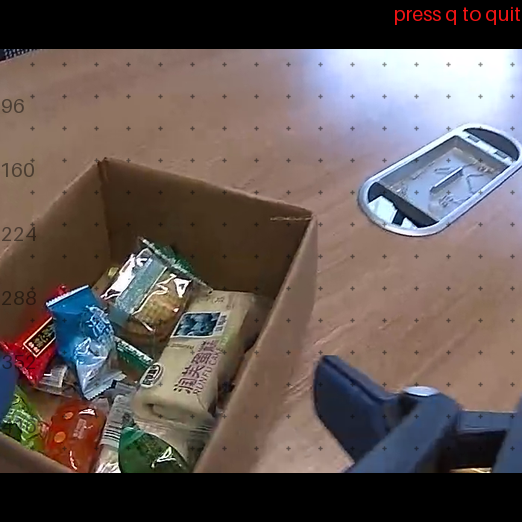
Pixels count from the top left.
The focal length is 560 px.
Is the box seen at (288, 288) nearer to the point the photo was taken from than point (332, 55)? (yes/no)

Yes

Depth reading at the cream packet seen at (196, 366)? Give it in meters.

0.311

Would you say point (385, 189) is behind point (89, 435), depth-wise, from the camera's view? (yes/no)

Yes

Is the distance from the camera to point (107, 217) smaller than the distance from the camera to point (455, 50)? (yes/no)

Yes

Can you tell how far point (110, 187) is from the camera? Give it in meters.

0.382

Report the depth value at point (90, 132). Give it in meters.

0.595

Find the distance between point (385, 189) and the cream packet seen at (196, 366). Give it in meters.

0.306

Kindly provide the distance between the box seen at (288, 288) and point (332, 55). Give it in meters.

0.571

